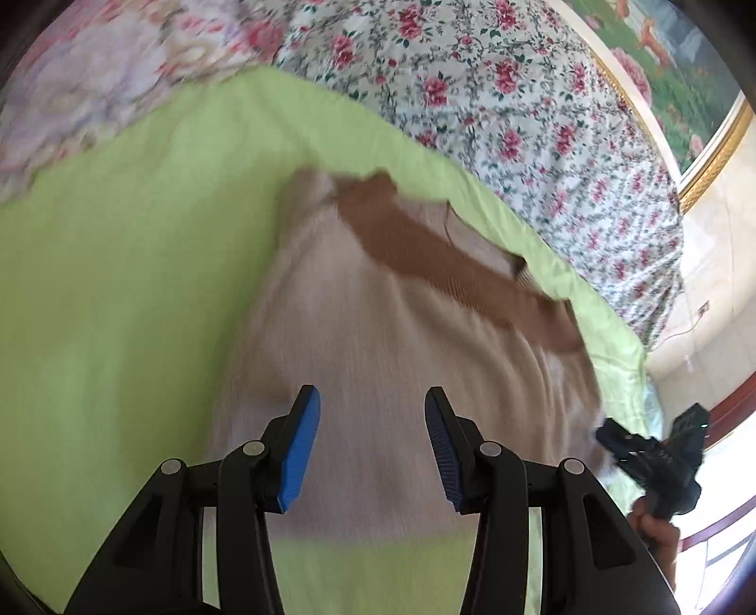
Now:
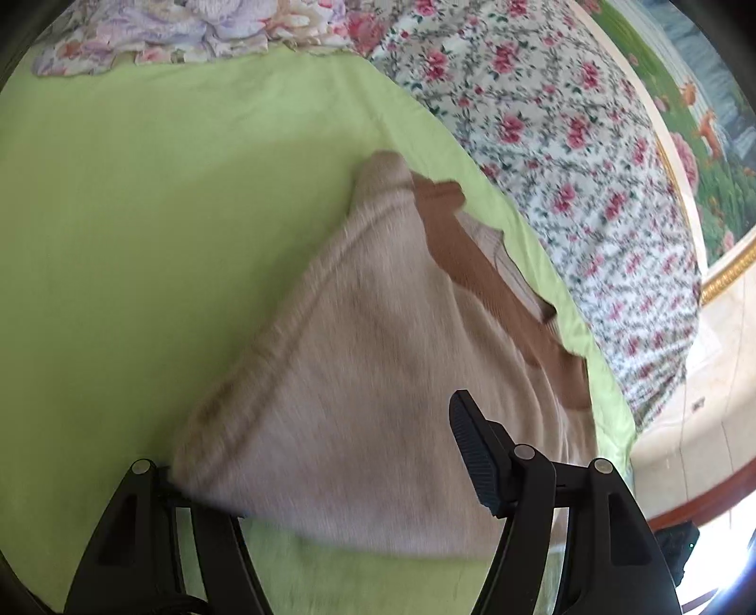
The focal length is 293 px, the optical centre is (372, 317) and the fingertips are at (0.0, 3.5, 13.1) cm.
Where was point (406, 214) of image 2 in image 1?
[330, 232]
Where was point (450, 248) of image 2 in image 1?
[391, 242]
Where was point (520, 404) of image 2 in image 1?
[490, 378]
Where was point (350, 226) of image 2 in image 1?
[274, 271]
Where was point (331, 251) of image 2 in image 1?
[259, 305]
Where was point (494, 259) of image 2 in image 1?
[446, 233]
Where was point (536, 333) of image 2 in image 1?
[507, 292]
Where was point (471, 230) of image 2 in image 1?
[414, 212]
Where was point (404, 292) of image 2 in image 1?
[336, 316]
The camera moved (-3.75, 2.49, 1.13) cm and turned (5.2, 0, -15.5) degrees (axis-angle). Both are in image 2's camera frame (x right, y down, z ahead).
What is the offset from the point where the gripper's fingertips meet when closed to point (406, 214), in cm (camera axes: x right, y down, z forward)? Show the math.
Match in image 1: (330, 232)
Lens distortion: small
With the camera's turn undone = (330, 232) rotated by (-5.2, 0, 15.5) degrees = (351, 252)
Disparity in x = 351 - 406 = -55 px
Pixels from centre = 351 - 372 = -21 px
Depth = (focal length * move right - pixels from centre * move ahead) / disparity = (293 * (-3.75) - (-21) * 1.13) / (-55) = (-1098.75 - (-23.73)) / (-55) = -1075.02 / (-55) = 19.5 cm
Right of the camera: about 2.4 cm
Down from the camera: about -7.3 cm
From the fingertips = (right, down, depth) - fingertips = (2.4, -7.3, 19.5) - (0.0, 3.5, 13.1) = (2.4, -10.8, 6.4) cm
Between the fingers? no
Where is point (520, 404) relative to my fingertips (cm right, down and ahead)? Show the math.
Match in image 1: (490, 378)
Lens distortion: too large to triangulate
Depth: about 19.6 cm
Right of the camera: about 11.3 cm
Down from the camera: about 6.6 cm
From the fingertips = (right, down, depth) - fingertips = (11.3, 6.6, 19.6) - (0.0, 3.5, 13.1) = (11.3, 3.1, 6.5) cm
Between the fingers? no
